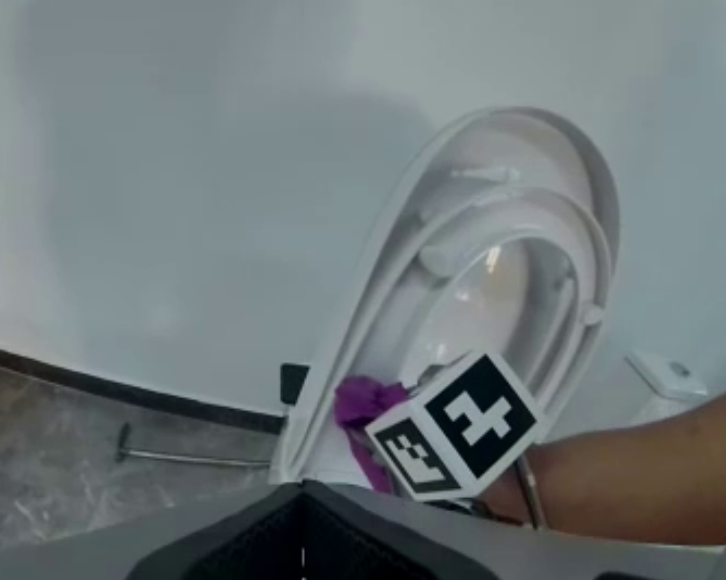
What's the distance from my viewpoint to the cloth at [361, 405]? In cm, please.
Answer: roughly 32 cm
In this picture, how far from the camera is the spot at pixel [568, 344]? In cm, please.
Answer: roughly 49 cm
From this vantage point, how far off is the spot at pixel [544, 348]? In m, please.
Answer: roughly 0.51 m
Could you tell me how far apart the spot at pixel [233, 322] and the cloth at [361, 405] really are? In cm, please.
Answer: roughly 56 cm
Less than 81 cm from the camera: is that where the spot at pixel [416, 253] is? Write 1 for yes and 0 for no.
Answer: 1
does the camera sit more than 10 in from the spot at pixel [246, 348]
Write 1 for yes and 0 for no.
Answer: 1
